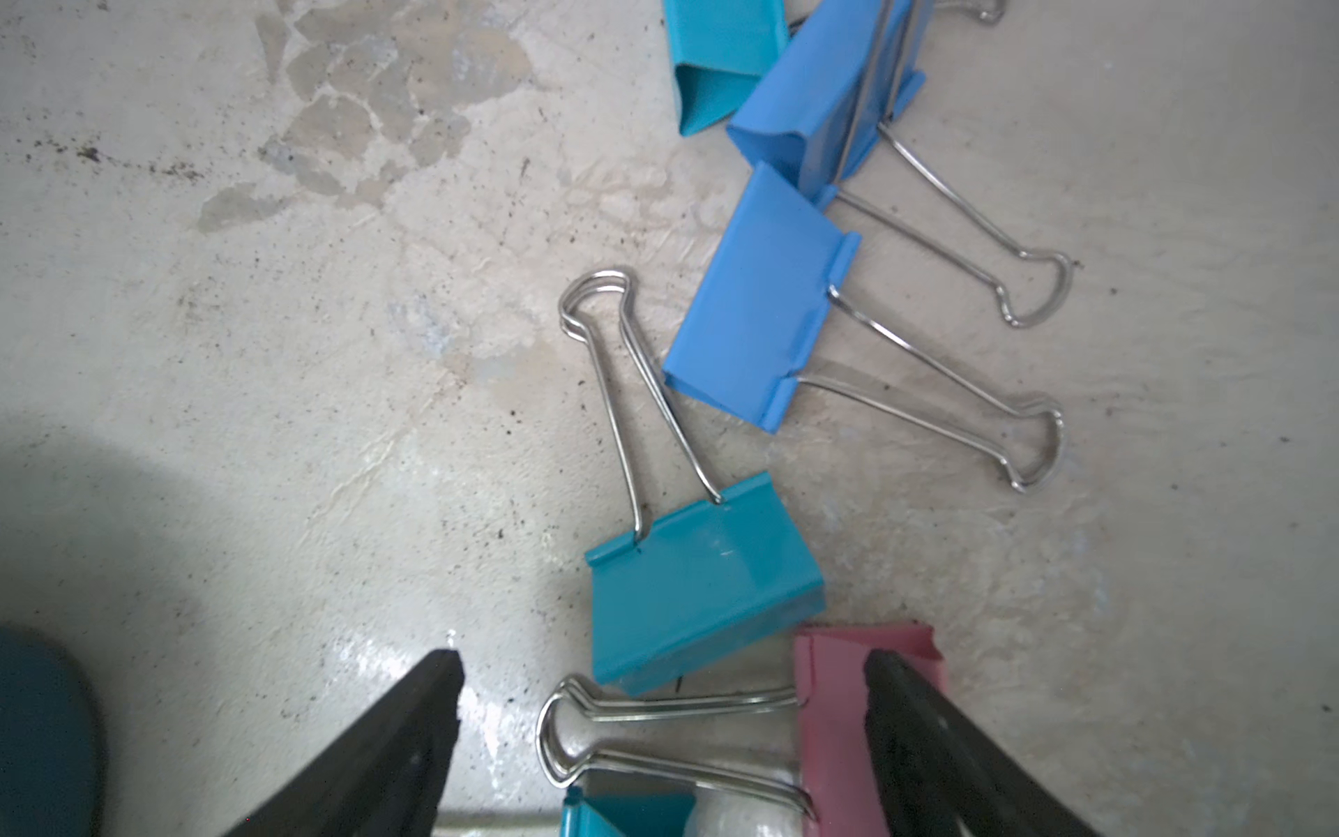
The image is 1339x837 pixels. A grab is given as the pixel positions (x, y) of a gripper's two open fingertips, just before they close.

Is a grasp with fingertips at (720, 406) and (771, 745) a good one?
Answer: No

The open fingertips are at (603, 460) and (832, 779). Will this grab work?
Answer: No

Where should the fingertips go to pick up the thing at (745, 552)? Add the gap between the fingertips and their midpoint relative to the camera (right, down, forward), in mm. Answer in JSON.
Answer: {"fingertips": [[577, 637], [829, 529]], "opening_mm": 67, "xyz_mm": [10, 39, 116]}

